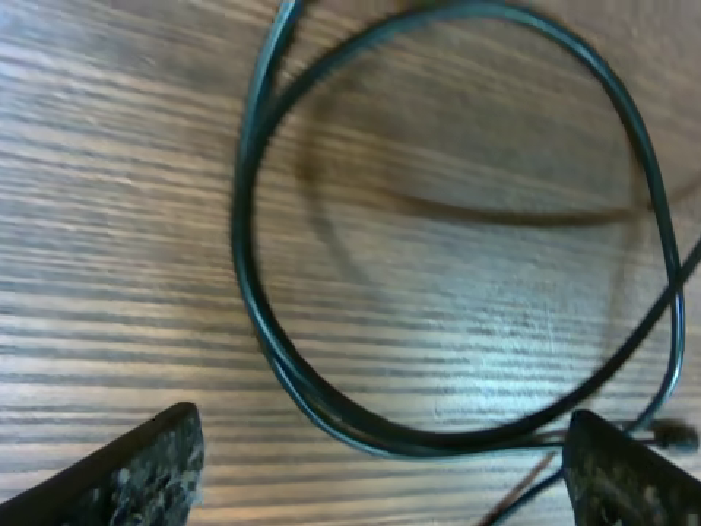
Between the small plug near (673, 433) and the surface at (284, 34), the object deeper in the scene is the small plug near (673, 433).
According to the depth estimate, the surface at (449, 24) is 4 in from the camera.
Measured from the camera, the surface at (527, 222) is 5 in away.
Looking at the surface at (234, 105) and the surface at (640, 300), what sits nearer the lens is the surface at (234, 105).
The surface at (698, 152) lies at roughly 5 in from the camera.
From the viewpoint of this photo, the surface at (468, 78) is 4 in away.
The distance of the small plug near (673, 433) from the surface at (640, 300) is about 3 in.
